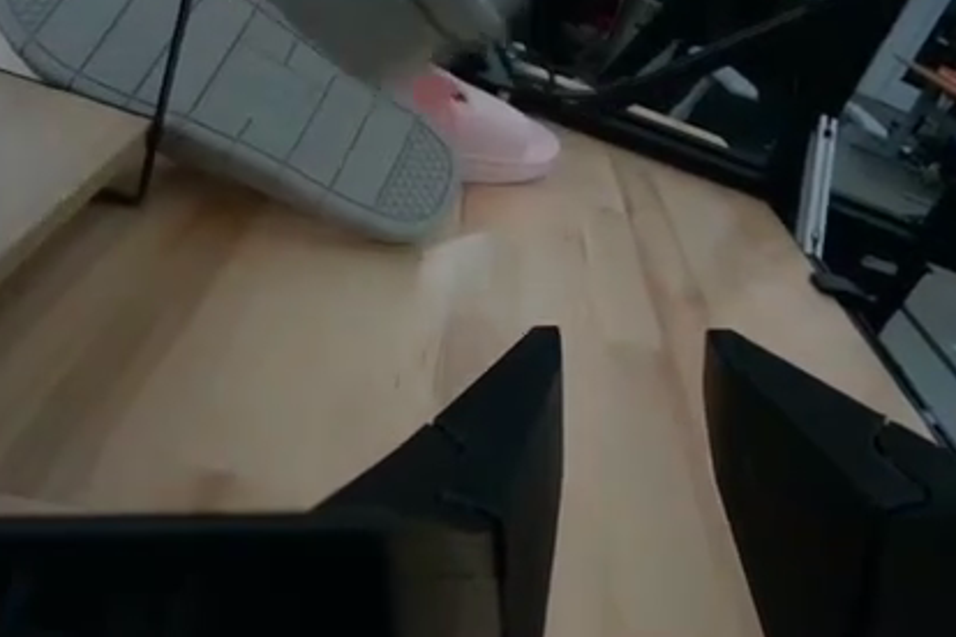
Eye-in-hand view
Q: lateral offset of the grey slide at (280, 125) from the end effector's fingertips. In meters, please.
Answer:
Left: 0.164 m.
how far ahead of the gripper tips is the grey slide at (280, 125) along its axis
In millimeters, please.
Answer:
299 mm.
